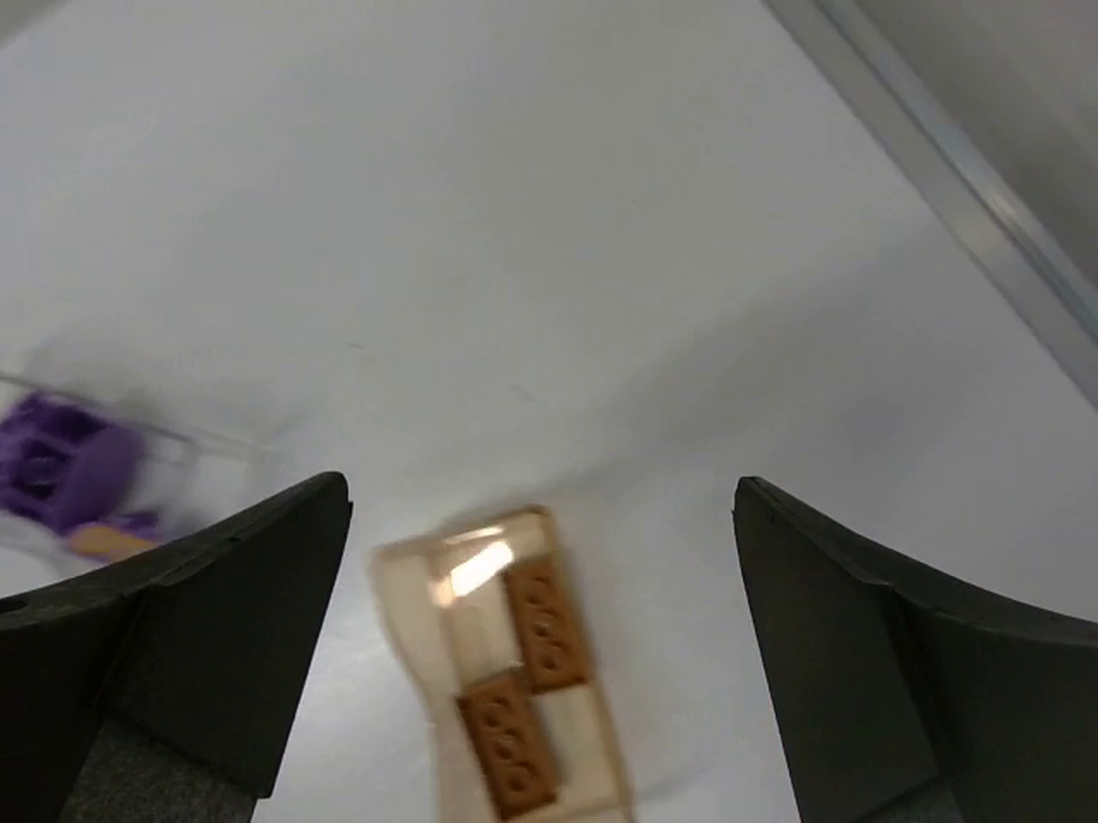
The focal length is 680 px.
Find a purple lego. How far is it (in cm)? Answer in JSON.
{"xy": [71, 462], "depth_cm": 35.1}
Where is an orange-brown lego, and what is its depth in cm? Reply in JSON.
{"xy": [498, 712], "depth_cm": 33.6}
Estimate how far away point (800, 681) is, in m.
0.109
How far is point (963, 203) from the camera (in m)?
0.355
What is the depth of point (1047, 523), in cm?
33.1
